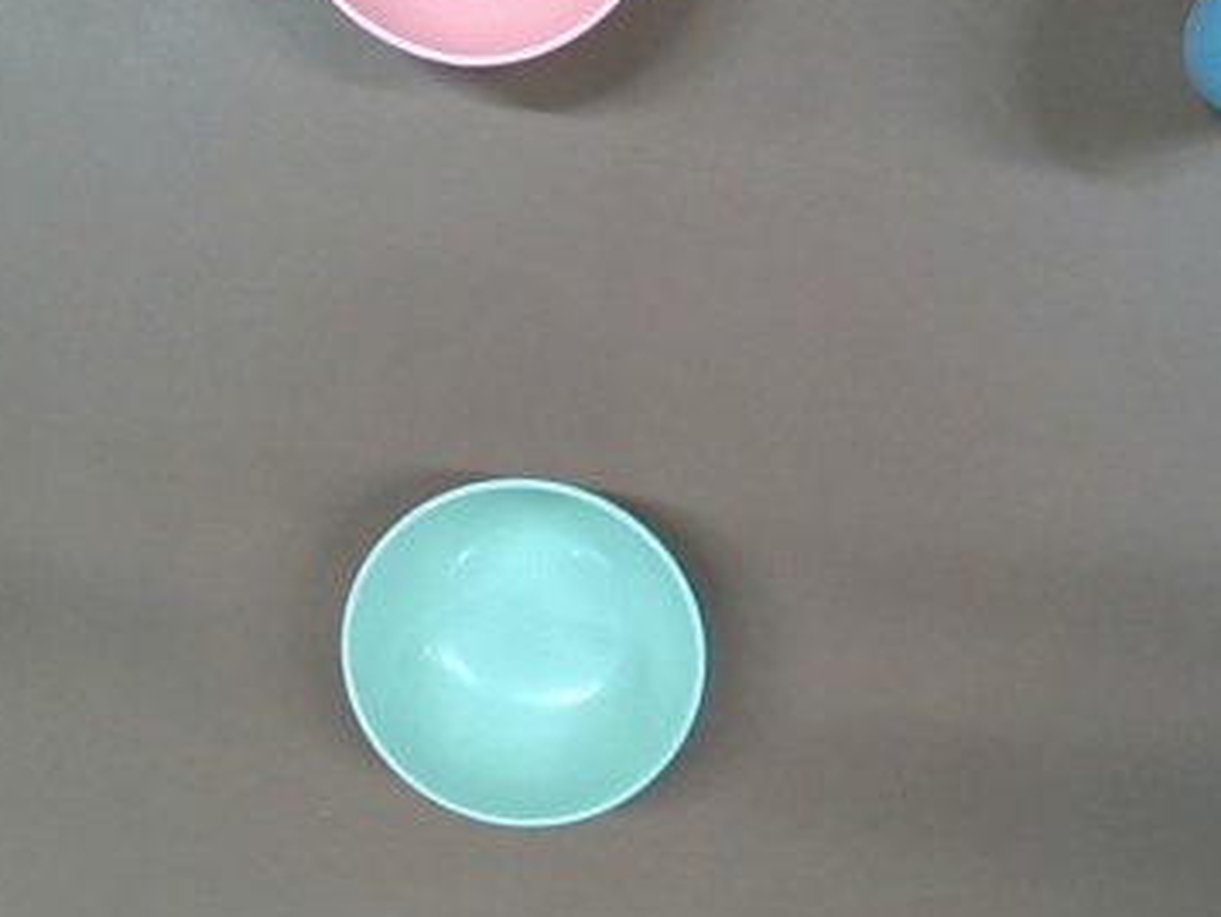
In reality, the green bowl seen at <521, 631> is 13.9 cm wide.
The distance from the camera to the green bowl seen at <521, 631> is 54.2 cm.
